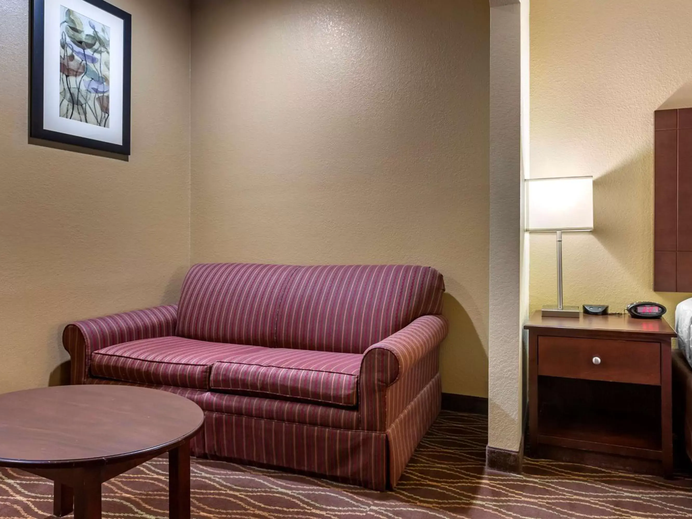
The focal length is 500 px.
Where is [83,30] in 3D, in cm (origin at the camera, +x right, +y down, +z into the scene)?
(-142, -124, 276)

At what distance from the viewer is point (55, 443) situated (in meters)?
1.39

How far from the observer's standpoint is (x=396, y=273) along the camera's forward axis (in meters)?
2.68

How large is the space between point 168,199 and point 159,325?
0.89 meters

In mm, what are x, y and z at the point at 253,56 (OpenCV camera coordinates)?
(-604, -1334, 3318)

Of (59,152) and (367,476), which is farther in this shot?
(59,152)

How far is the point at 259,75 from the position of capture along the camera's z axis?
330cm

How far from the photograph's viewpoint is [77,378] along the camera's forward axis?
2.50m

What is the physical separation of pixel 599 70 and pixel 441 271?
1.37m

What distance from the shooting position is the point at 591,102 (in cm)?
270

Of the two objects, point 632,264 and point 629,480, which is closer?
point 629,480

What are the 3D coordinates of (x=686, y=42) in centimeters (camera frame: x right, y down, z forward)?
(174, -111, 254)

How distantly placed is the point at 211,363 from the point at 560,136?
219cm

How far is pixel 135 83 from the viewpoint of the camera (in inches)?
122

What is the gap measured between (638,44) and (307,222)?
2.07 m

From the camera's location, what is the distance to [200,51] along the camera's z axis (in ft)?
11.5

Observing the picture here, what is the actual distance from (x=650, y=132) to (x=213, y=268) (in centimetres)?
258

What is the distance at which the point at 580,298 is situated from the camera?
108 inches

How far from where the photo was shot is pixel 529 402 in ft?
7.27

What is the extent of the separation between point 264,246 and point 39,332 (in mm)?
1323
